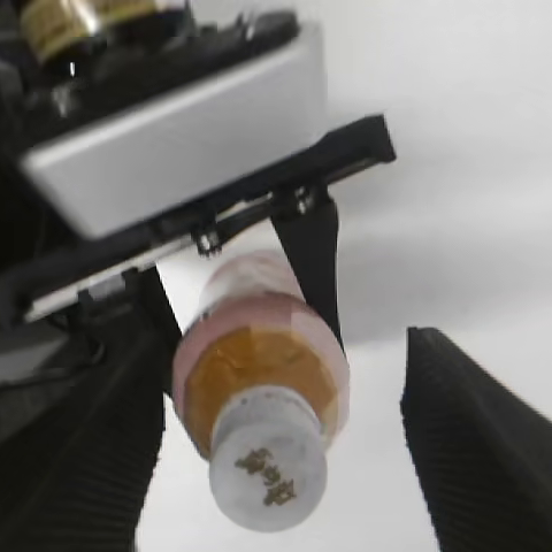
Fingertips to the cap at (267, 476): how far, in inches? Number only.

1.4

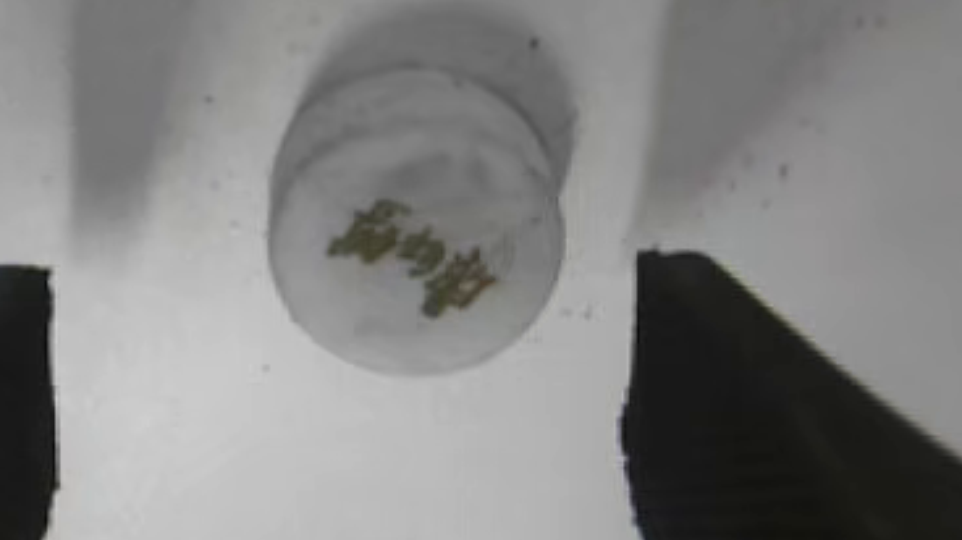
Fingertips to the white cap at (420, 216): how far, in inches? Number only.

0.6

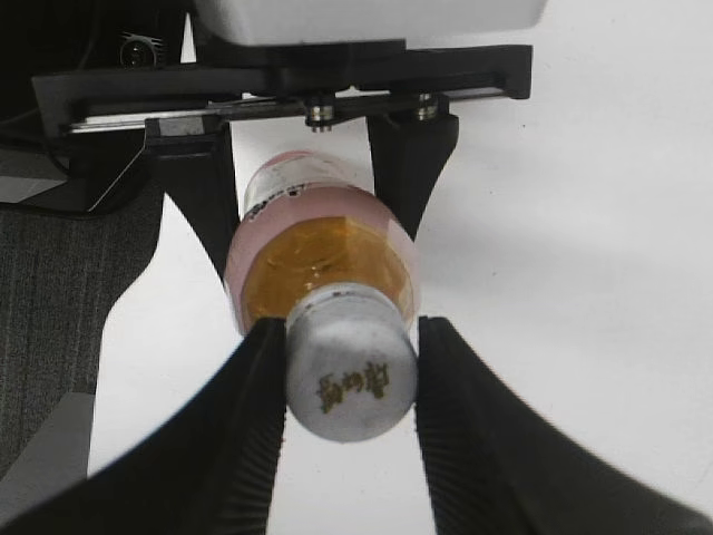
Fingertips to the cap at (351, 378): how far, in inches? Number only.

0.3

